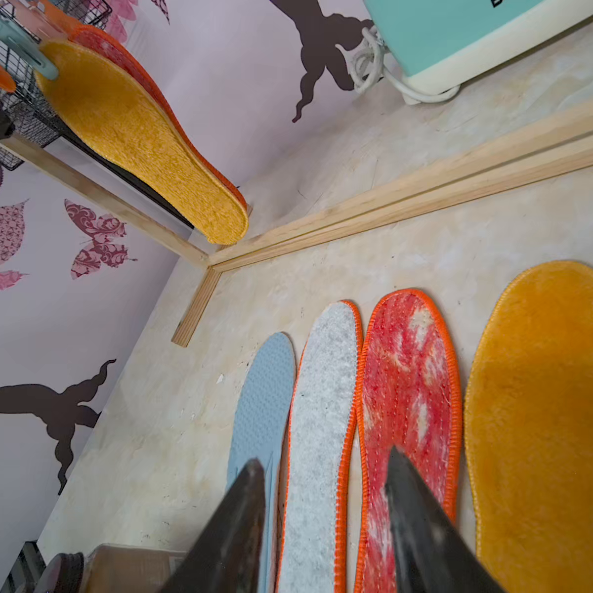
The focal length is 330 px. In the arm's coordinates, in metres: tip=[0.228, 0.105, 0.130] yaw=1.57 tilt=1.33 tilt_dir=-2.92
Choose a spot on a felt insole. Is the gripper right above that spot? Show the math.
Felt insole: at (558, 400)
Going straight down, the gripper lands at: (486, 540)
Offset right in the image ≈ 0.052 m
Offset up in the image ≈ 0.046 m
Image right, in the arm's axes = (cos(yaw), sin(yaw)) = (cos(1.57), sin(1.57)) = (0.001, 1.000)
Image up, in the arm's axes = (-sin(yaw), cos(yaw)) = (-1.000, 0.001)
Move = offset right × image right + offset up × image up = 0.052 × (0.001, 1.000) + 0.046 × (-1.000, 0.001) = (-0.046, 0.052) m
New position = tip + move = (0.228, 0.105) + (-0.046, 0.052) = (0.182, 0.157) m
Distance to move = √((-0.046)² + 0.052²) = 0.069 m
Lined up (within 0.02 m)? 0.069 ≥ 0.02, so no
